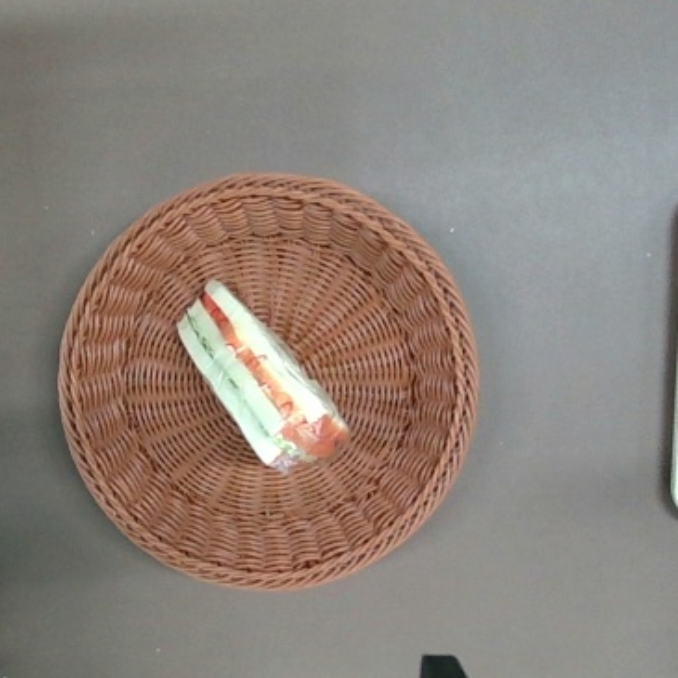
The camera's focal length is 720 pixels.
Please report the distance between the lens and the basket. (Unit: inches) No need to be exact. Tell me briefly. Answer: The basket sits about 22 inches away.
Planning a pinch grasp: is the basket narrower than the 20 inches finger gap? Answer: yes
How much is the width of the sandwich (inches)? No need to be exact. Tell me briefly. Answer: Something like 2 inches.
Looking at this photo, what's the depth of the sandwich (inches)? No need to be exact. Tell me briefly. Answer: Estimated at 18 inches.
